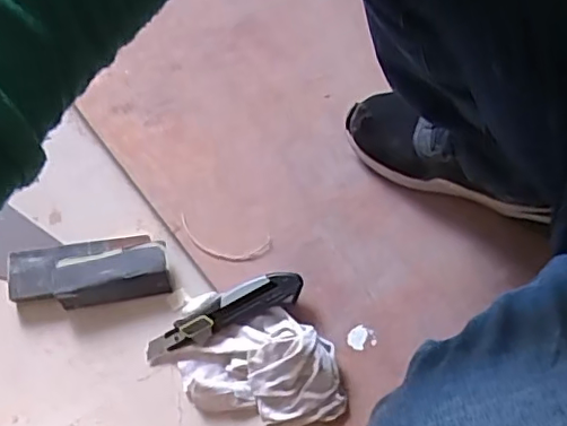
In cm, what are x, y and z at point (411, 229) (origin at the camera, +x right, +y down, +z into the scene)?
(13.9, 1.8, 69.2)

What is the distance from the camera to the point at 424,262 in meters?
0.684

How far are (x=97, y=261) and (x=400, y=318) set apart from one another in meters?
0.326

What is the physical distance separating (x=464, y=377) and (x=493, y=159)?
13.91 inches

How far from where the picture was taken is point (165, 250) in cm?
68.8

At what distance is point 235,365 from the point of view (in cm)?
65.2

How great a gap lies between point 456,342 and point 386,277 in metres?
0.376

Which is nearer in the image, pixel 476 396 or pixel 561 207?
pixel 476 396

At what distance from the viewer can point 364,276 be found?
680 millimetres

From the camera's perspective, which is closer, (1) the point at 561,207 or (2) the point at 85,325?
(1) the point at 561,207

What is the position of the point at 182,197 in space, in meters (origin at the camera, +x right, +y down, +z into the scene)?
(-0.113, -0.018, 0.709)

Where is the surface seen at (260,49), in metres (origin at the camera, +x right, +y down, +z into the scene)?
(-0.028, -0.200, 0.775)

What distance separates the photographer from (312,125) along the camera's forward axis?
745 millimetres

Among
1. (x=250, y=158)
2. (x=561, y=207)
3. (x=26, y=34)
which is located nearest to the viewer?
(x=26, y=34)

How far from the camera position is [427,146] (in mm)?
664

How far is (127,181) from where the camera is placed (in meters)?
0.732

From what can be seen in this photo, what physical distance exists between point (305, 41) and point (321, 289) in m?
0.307

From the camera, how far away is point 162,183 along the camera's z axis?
28.03 inches

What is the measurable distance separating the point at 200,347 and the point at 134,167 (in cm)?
22.4

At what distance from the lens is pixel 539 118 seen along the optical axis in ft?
1.415

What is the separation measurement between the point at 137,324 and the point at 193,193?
155mm

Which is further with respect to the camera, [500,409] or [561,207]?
[561,207]

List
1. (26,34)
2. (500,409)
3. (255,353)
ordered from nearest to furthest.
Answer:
(26,34)
(500,409)
(255,353)
